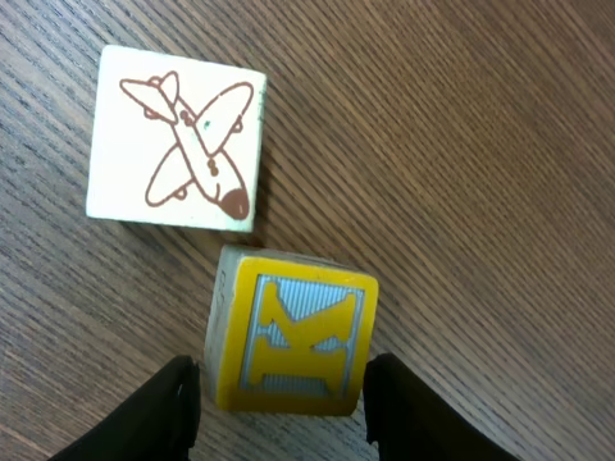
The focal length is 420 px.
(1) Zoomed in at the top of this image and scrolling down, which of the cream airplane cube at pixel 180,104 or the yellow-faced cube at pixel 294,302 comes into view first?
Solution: the cream airplane cube
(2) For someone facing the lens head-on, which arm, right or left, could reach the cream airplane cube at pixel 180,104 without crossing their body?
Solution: right
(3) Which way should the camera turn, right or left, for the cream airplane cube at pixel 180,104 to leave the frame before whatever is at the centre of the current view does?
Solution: right
